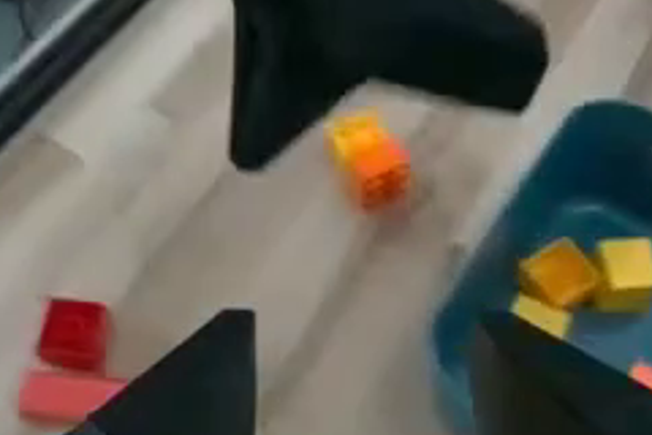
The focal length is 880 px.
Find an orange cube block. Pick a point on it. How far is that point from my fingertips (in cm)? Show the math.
Where the fingertips would meet: pixel (369, 345), depth: about 11.0 cm
Orange cube block: pixel (560, 275), depth: about 48.4 cm
Forward = object depth - fingertip depth = 48.4 - 11.0 = 37.4 cm
Right of the fingertips: about 14.0 cm
Down from the fingertips: about 2.8 cm
Straight-line distance = sqrt(forward^2 + right^2 + down^2) = sqrt(37.4^2 + 14.0^2 + 2.8^2) = 40.0 cm
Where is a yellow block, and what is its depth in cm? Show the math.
Pixel: (634, 281)
Edge pixels: (630, 240), (630, 311)
Apparent size = 311 - 240 = 71 px
Physical size: about 3.9 cm
Distance from the camera = focal length * physical size / apparent size = 880 * 3.9 / 71 = 48.3 cm
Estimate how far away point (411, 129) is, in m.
0.57
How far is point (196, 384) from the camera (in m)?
0.08
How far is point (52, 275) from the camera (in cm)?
51.3
